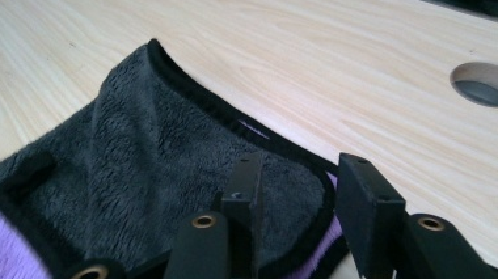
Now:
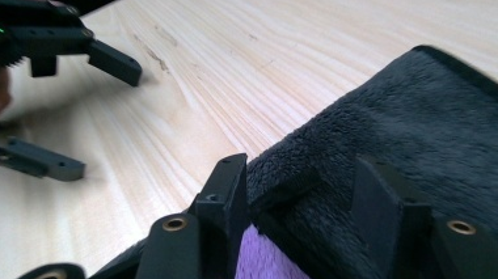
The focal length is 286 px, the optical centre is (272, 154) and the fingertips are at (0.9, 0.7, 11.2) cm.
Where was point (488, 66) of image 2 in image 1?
[247, 62]
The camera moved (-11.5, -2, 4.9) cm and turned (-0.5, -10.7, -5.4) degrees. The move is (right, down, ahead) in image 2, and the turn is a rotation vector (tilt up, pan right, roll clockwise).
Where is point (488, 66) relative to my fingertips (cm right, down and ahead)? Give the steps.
Match in image 1: (247, 62)
Lens distortion: small
Without the rotation = (247, 62) rotated by (0.5, 10.7, 5.4) degrees = (309, 59)
Shift in x = 309 - 488 = -179 px
Pixels from centre = 309 - 272 = 37 px
Depth = (focal length * move right - pixels from centre * move ahead) / shift = (286 * (-11.5) - 37 * 4.9) / (-179) = (-3289 - 181.3) / (-179) = -3470.3 / (-179) = 19.4 cm
Right of the camera ≈ 14.8 cm
Down from the camera ≈ -6.1 cm
From the fingertips = (right, down, depth) - fingertips = (14.8, -6.1, 19.4) - (0.9, 0.7, 11.2) = (13.9, -6.8, 8.2) cm
Would closing now pinch that exact spot? no
